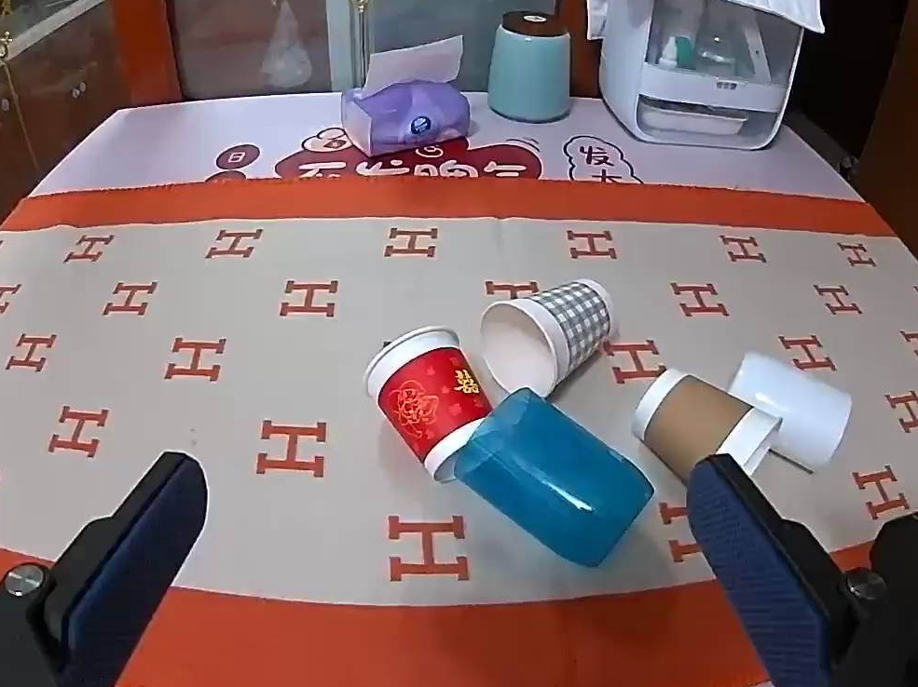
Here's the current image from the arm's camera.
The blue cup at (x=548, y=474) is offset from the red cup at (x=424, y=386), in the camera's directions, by 6.8 cm right, 4.3 cm down and 3.8 cm back.
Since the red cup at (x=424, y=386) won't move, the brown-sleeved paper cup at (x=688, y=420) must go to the left in the image to meet it.
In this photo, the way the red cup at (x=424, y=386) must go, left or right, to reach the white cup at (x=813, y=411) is right.
